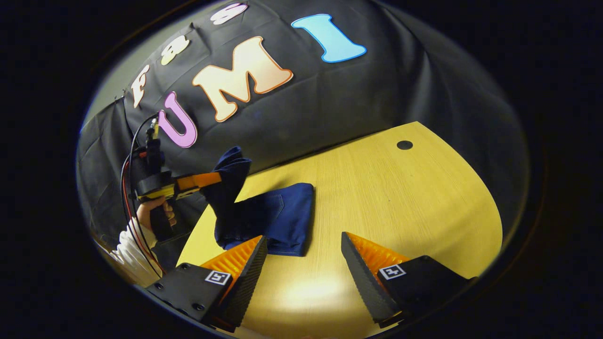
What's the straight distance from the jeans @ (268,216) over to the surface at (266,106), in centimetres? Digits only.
45.4
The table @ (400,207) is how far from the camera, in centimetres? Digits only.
28.5
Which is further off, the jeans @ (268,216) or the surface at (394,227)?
jeans @ (268,216)
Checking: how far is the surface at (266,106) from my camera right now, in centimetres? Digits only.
52.4
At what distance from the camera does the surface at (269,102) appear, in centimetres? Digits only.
51.2
